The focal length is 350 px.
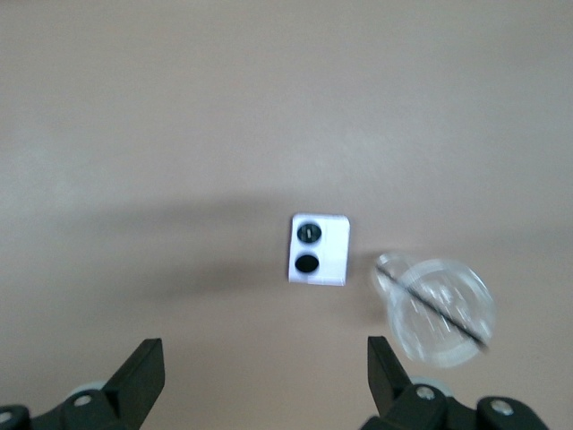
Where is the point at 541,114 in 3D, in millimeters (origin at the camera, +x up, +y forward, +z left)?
(131, 441, -324)

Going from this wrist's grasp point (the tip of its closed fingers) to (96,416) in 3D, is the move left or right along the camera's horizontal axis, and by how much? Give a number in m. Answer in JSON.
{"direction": "left", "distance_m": 0.043}

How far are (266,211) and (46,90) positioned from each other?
319 millimetres

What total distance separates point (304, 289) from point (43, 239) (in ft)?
1.161

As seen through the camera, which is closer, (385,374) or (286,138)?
(385,374)

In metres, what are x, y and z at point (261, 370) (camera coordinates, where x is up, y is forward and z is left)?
(-0.213, 0.477, 0.037)

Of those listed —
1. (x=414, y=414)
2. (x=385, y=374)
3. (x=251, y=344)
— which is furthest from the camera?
(x=251, y=344)

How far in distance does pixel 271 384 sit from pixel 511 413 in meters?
0.436

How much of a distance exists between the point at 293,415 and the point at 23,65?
581mm

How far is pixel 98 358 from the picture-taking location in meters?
0.473

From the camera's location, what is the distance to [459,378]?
480 millimetres

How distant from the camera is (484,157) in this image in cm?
44.7

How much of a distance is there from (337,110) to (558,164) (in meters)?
0.297

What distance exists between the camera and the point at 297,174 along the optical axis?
44.9 centimetres

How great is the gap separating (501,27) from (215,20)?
0.357m

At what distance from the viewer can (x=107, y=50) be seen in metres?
0.430

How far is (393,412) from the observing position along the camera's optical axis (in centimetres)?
9.5

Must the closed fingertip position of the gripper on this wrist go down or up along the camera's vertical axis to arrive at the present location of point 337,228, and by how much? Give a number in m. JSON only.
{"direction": "up", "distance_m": 0.043}

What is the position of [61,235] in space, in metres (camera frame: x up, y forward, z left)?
(-0.025, 0.455, 0.301)

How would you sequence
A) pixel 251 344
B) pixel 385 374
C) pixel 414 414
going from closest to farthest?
pixel 414 414 < pixel 385 374 < pixel 251 344

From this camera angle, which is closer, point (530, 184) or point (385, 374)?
point (385, 374)

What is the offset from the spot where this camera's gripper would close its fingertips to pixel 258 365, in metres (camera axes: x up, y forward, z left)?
(-0.145, 0.312, 0.031)

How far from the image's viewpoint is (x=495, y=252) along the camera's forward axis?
0.460 metres

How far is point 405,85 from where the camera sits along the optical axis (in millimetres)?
437

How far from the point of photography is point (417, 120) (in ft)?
1.448

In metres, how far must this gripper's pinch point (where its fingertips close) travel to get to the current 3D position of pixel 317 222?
0.299

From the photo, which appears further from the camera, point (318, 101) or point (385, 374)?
point (318, 101)
